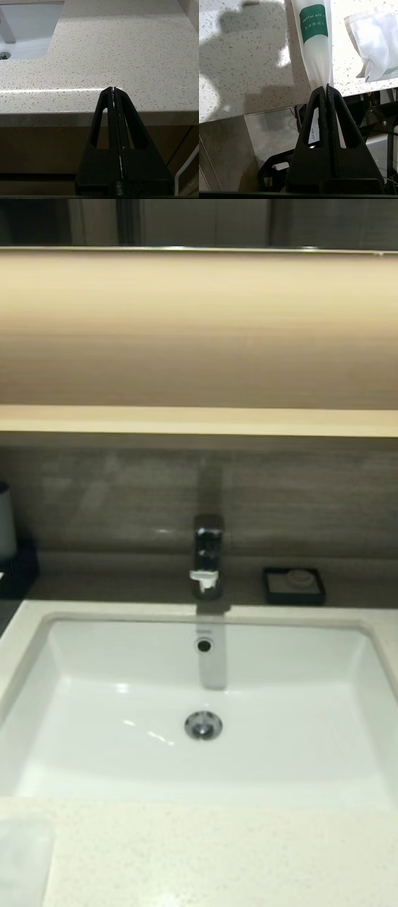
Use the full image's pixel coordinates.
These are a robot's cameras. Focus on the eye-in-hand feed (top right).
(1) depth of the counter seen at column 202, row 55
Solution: 21.2 centimeters
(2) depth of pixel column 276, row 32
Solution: 21.2 centimeters
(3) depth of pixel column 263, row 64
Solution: 22.3 centimeters
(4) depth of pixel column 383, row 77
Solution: 21.2 centimeters
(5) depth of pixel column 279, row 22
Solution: 20.8 centimeters
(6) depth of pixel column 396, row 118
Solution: 40.9 centimeters
